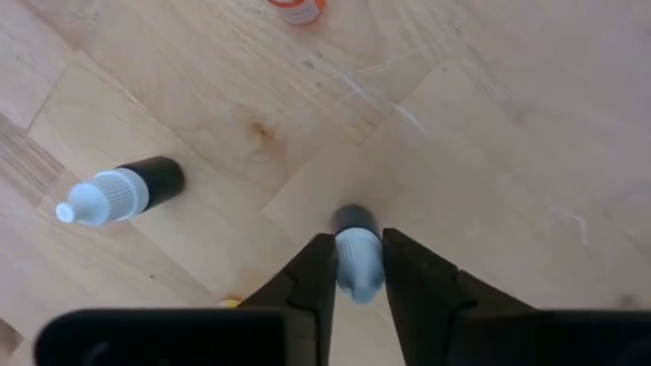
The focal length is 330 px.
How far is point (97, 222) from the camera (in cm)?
10.0
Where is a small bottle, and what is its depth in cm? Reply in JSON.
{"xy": [129, 188], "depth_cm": 10.8}
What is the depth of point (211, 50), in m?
0.126
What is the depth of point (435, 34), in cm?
11.5
